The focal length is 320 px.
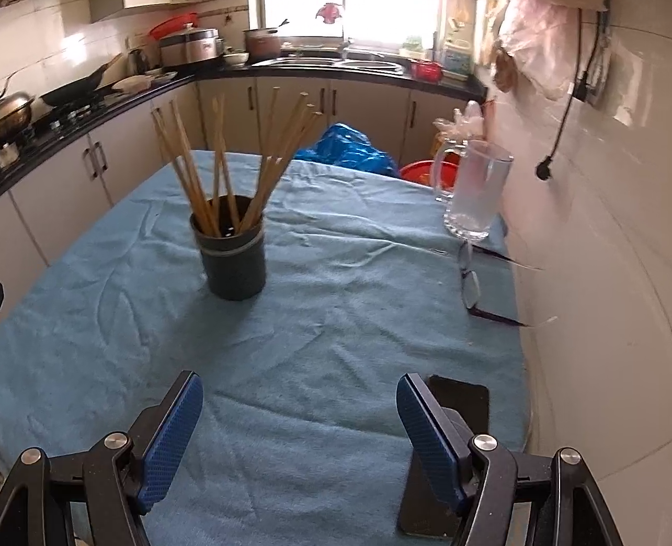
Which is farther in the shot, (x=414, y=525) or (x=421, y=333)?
(x=421, y=333)

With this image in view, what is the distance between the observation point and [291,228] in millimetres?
476

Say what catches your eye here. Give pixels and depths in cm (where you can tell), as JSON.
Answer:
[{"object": "chopsticks", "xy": [221, 170], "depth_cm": 33.7}, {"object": "blue bag", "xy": [347, 149]}, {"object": "black phone", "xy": [426, 511], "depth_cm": 21.1}, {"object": "glass mug", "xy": [474, 190]}]

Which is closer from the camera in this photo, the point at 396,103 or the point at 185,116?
the point at 396,103

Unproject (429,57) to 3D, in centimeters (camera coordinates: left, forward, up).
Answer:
(-57.0, 148.8, 123.0)

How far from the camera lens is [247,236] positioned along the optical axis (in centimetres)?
31.3

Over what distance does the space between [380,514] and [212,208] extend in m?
0.355

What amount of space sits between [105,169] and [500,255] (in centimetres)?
134.2

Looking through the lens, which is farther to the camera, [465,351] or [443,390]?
[465,351]

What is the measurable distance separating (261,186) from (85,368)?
28.9 cm

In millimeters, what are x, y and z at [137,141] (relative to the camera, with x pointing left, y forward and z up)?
(847, 1130, 598)

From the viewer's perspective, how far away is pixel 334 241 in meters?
0.458

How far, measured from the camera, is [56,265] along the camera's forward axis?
14.93 inches

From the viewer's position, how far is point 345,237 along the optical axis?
471 millimetres

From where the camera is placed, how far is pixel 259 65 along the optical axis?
135.7 centimetres

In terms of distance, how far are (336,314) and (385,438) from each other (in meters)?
0.152

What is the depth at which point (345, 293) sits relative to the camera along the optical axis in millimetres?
393

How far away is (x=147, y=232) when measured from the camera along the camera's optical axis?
0.452 meters
